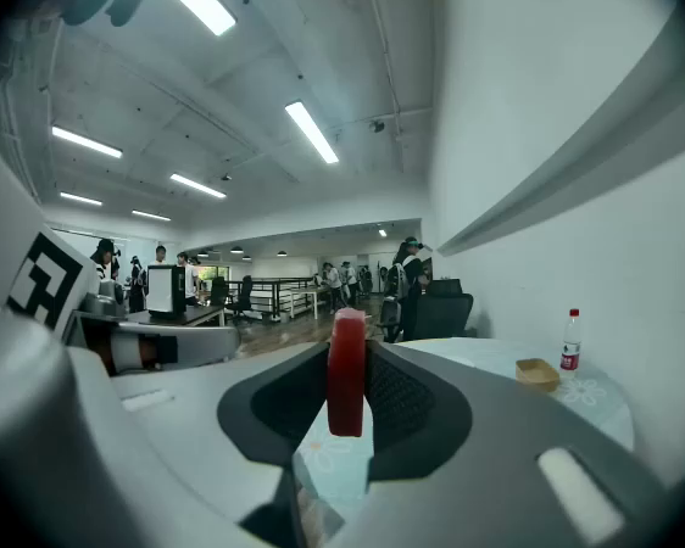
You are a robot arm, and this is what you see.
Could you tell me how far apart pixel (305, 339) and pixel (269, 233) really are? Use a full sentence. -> Pixel (305, 339) and pixel (269, 233) sit about 2.66 m from each other.
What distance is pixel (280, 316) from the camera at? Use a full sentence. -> The image puts pixel (280, 316) at a depth of 4.44 m.
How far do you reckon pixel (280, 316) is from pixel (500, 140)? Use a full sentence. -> Taking depth into account, pixel (280, 316) and pixel (500, 140) are 4.80 m apart.
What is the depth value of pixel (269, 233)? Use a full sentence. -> The range from the camera to pixel (269, 233) is 4.32 m.
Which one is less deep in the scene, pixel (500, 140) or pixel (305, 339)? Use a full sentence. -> In this photo, of pixel (500, 140) and pixel (305, 339), the one closer to the camera is pixel (500, 140).
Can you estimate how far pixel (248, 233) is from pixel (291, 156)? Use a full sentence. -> In the real scene, pixel (291, 156) and pixel (248, 233) are separated by 2.45 m, point to point.
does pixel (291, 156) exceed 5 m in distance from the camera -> no
